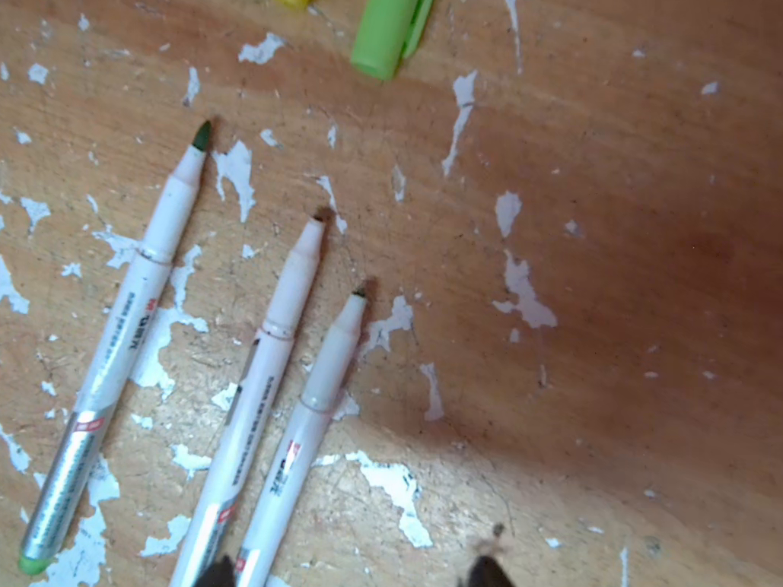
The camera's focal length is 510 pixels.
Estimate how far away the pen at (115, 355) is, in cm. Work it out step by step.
Physical size ≈ 13.5 cm
Edges: (29, 574), (207, 122)
Size in pixels = √((207 - 29)² + (574 - 122)²) = 486 px
Distance = focal length · physical size / size in pixels = 510 · 13.5 / 486 = 14.2 cm
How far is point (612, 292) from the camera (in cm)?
12.3
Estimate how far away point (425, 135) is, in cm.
12.6
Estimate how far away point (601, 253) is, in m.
0.123
